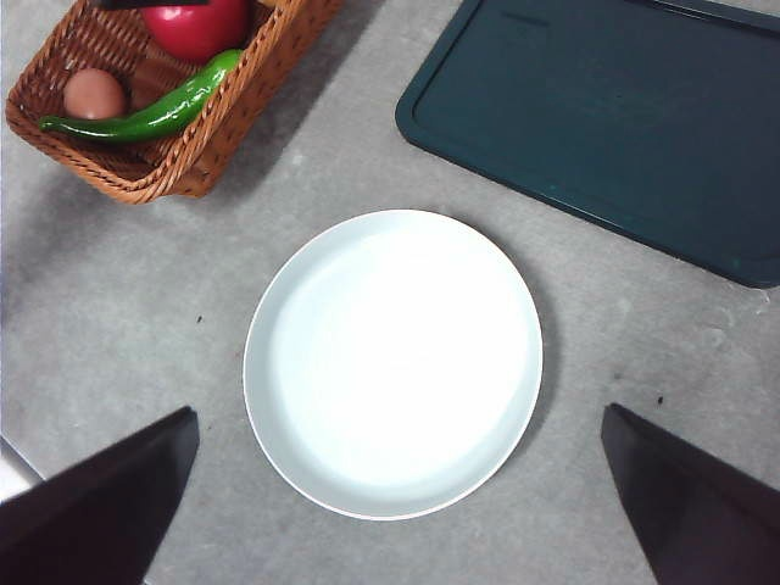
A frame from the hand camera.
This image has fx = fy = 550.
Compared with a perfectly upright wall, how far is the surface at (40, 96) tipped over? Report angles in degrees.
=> 16 degrees
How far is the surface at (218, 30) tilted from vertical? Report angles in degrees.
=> 12 degrees
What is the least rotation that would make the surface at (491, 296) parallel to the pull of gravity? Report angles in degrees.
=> 73 degrees
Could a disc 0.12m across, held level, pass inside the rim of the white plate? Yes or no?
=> Yes
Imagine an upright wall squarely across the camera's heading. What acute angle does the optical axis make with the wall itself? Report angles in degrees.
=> 24 degrees
